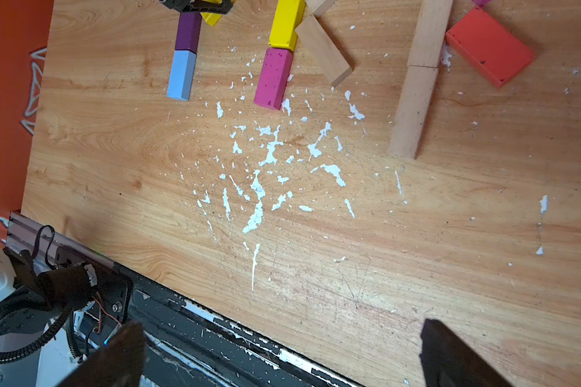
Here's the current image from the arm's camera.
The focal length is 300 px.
Along the line the hand is pointing, how far ahead of the fingertips does the yellow block located at (290, 3) lie, in m?
0.308 metres
How far sideways must you move the gripper to be aligned with the light blue block located at (182, 70), in m?
Left: 0.141 metres
Which side of the fingers is the yellow block located at (290, 3) on, and how far over, in m?
Right: 0.004 metres
What two moves in the plane at right angles to the fingers would put the TCP in line with the red block located at (478, 36), in m?
Right: 0.157 metres, then up: 0.071 metres
Tell me whether the light blue block located at (182, 70) is above or below the gripper axis in the wrist view, and how far. In m, please.
Up: 0.022 metres
Along the approach direction, how far is the red block located at (478, 36) past the fingertips, in m?
0.201 metres
how far in front of the tool tip is the light blue block located at (182, 70), along the approach
In m, please.
0.349 metres
